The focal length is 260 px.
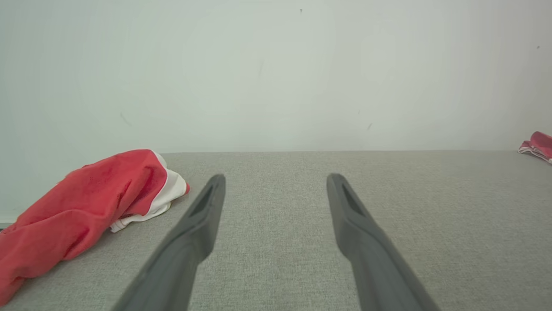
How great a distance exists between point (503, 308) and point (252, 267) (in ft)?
0.705

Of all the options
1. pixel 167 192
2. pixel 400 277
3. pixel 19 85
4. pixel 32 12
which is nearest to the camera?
pixel 400 277

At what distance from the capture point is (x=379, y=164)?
416 mm

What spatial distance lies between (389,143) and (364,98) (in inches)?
5.57

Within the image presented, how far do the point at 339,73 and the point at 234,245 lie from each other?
0.469 m

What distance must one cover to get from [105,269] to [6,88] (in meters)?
0.604

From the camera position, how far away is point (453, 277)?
0.219m

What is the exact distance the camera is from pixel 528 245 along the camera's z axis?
251 millimetres

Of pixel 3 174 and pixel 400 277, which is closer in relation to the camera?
pixel 400 277

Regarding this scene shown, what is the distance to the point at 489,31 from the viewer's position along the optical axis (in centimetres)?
56.8

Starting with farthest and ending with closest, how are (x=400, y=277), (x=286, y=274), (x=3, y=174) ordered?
1. (x=3, y=174)
2. (x=286, y=274)
3. (x=400, y=277)

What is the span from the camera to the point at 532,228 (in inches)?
10.81

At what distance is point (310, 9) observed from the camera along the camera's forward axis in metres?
0.534

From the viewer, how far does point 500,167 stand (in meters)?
0.422

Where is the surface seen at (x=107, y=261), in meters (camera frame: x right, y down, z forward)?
(-0.164, 0.103, 0.233)

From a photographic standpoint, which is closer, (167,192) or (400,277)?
(400,277)

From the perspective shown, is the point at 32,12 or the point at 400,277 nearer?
the point at 400,277

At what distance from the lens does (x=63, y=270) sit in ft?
0.735

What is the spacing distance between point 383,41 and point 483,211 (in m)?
0.411

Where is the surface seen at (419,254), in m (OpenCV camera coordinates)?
(0.141, 0.097, 0.241)

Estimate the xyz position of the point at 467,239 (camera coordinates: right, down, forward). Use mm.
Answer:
(204, 89, 259)

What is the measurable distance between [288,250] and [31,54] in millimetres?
678

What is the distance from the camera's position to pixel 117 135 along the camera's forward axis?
1.968 feet
